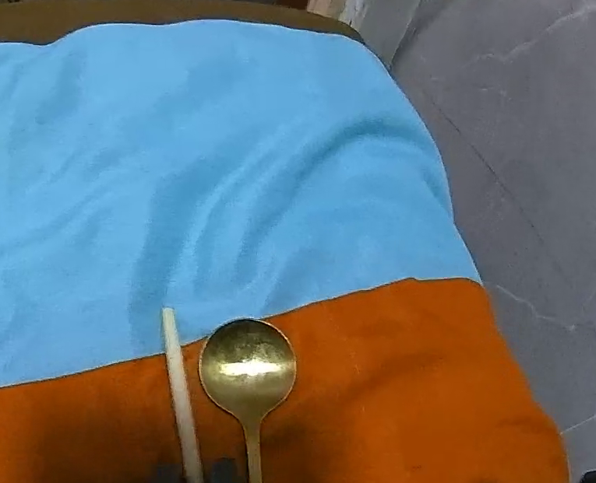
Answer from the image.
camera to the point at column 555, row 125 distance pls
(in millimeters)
~534 millimeters
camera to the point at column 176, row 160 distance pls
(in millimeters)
~164 millimeters
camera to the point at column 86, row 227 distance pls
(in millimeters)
~139 millimeters
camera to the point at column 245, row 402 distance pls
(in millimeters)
~129 millimeters
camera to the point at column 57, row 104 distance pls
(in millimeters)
~158 millimeters
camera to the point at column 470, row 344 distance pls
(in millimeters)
~176 millimeters
